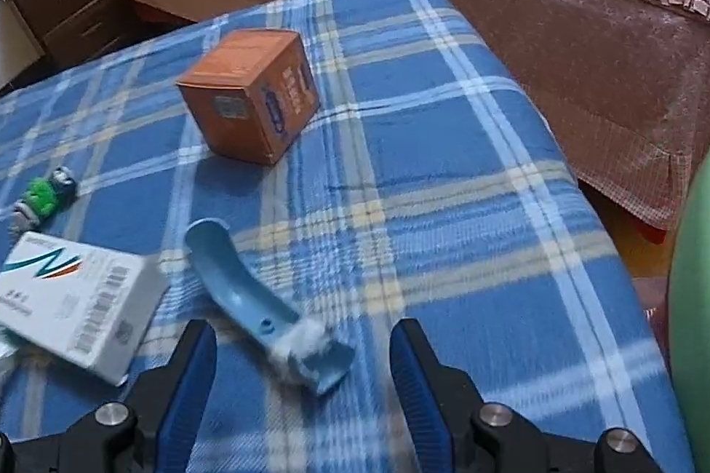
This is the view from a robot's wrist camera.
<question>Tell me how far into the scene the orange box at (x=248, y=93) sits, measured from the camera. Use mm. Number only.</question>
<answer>177</answer>
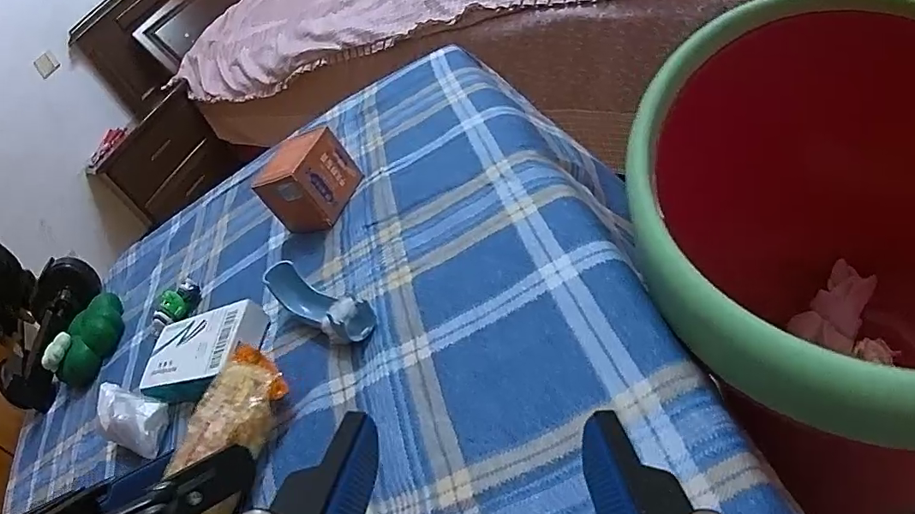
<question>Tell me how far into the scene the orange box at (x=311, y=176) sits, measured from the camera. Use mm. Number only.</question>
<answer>297</answer>
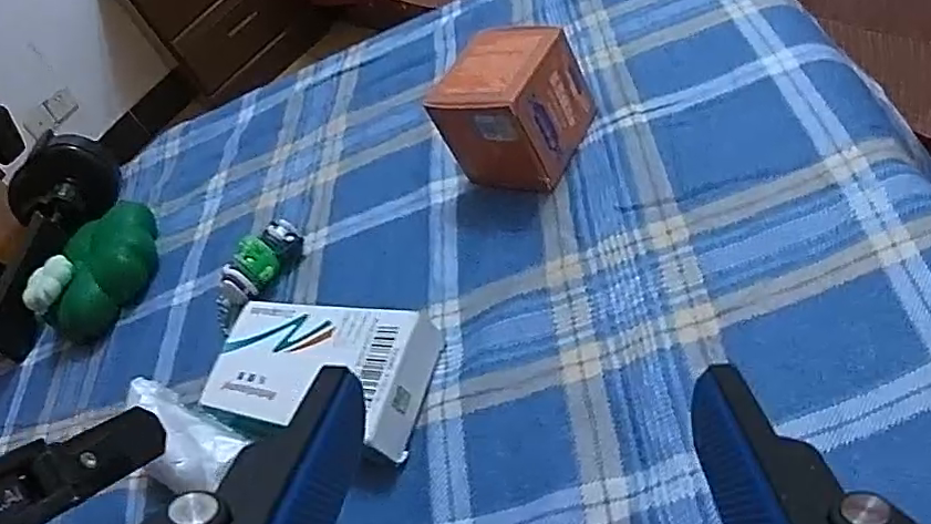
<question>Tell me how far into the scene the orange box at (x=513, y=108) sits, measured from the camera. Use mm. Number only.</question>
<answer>237</answer>
